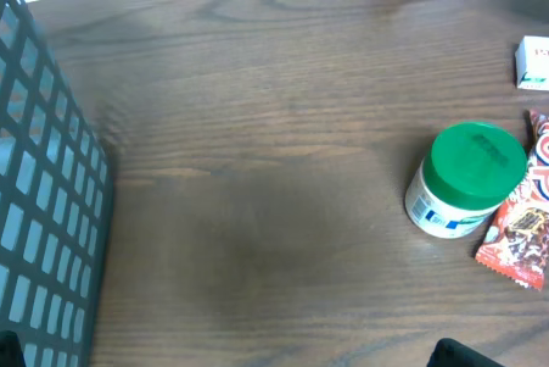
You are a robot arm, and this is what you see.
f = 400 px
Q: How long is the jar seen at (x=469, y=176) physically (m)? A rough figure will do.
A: ~0.10 m
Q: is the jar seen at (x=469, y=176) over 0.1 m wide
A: no
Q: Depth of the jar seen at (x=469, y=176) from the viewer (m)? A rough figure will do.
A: ~0.29 m
